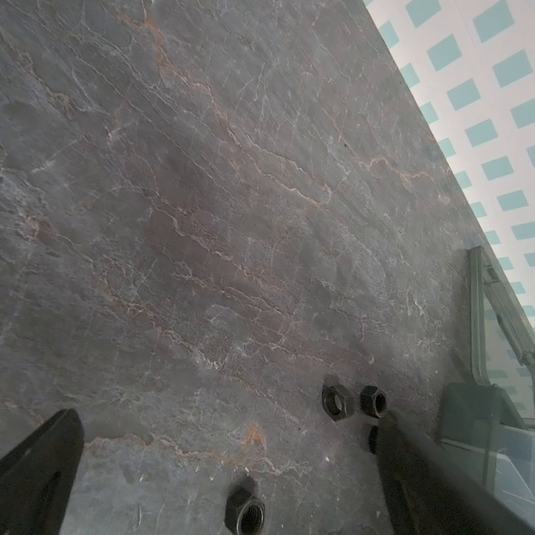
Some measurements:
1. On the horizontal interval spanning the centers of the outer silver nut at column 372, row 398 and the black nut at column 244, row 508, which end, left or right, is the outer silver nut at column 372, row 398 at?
Right.
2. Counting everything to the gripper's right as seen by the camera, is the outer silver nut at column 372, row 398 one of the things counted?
Yes.
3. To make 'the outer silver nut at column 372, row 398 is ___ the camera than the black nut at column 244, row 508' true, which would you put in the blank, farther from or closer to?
Farther from.
